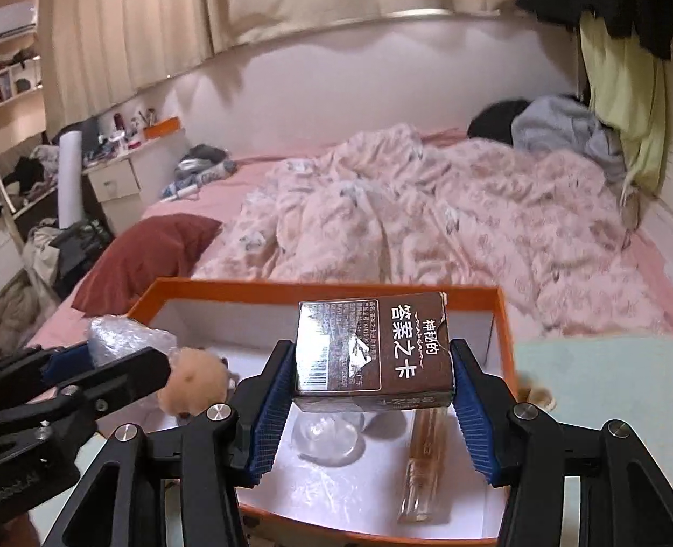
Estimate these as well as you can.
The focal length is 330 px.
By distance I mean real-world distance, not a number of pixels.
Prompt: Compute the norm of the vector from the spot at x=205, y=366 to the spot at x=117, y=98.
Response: They're about 193 centimetres apart.

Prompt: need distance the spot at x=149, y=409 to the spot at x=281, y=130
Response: My estimate is 143 centimetres.

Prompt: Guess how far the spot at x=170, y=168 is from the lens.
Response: It's 144 centimetres away.

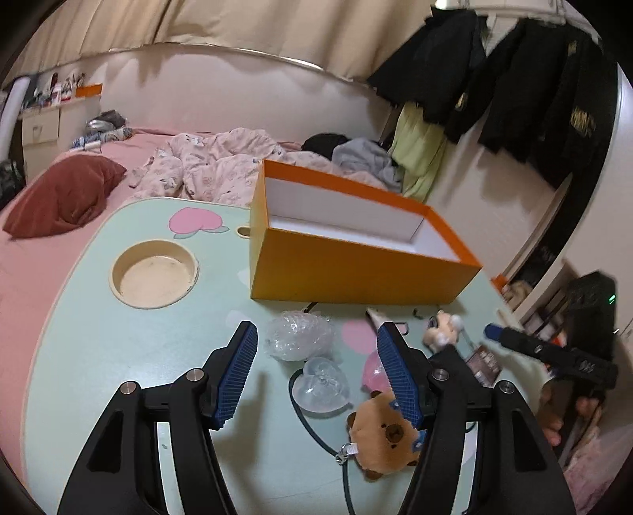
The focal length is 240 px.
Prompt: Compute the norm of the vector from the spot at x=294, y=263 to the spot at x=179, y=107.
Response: They're about 146 centimetres apart.

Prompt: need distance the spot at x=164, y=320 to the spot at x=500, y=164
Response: My estimate is 106 centimetres.

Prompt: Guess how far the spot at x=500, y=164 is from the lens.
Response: It's 68 centimetres away.

